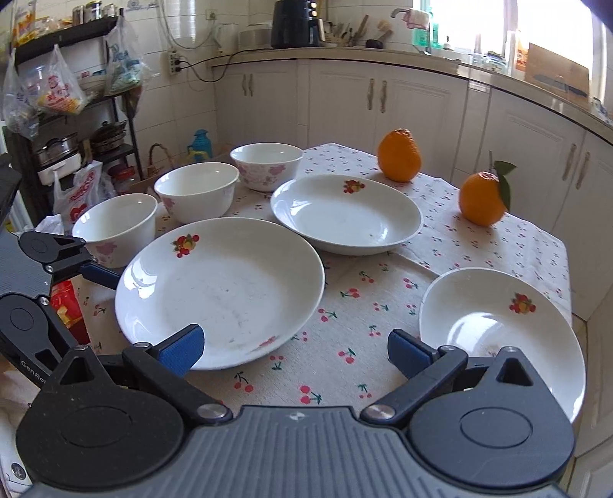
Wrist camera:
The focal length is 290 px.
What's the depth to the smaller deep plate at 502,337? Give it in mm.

214 mm

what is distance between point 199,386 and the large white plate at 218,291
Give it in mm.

95 mm

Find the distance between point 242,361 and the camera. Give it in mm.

168 mm

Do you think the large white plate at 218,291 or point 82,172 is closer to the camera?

The large white plate at 218,291

